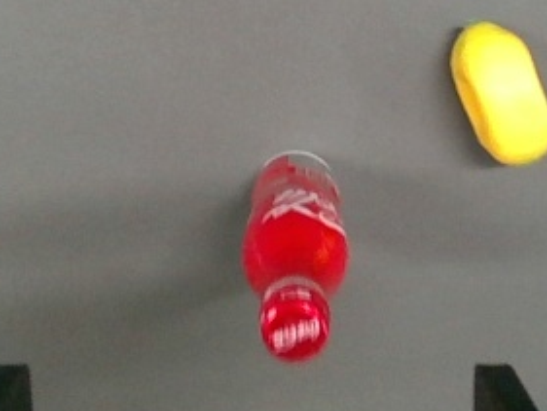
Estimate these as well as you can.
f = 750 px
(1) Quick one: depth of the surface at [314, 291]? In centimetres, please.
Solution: 31.0
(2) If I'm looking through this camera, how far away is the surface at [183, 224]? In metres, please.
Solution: 0.475
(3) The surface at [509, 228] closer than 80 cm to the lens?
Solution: yes
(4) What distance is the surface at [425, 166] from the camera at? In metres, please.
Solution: 0.462
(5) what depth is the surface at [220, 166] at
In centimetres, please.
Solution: 46.3
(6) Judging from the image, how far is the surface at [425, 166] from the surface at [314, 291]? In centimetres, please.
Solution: 18.0
